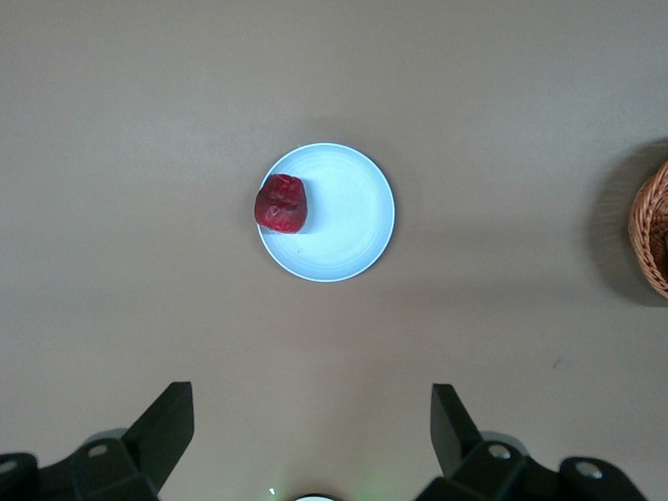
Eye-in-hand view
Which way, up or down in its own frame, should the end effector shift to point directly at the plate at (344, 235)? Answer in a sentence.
Move up.
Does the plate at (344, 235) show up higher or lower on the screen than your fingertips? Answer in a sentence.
In the photo, the plate at (344, 235) appears higher than the fingertips.
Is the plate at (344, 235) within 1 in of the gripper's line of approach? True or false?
False
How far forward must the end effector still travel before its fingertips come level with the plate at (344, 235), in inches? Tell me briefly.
About 17.3 in along the axis.
